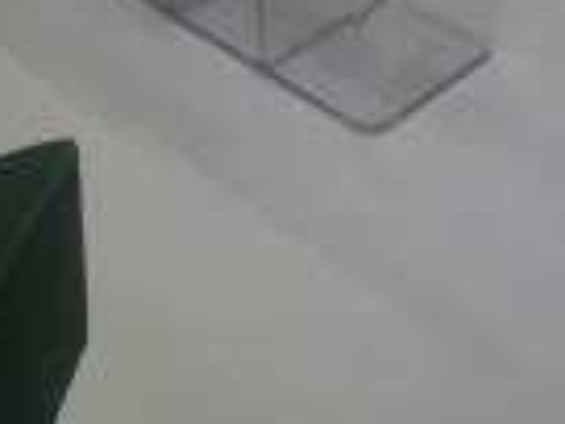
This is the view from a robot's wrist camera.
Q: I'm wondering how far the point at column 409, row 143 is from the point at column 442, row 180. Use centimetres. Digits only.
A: 1.6
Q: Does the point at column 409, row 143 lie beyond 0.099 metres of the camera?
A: yes
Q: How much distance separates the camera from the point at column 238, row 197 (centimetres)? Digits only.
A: 22.8
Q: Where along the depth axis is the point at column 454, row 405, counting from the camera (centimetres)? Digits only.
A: 18.5
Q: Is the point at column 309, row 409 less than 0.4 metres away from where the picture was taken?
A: yes
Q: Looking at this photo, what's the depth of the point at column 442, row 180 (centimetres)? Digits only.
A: 23.2
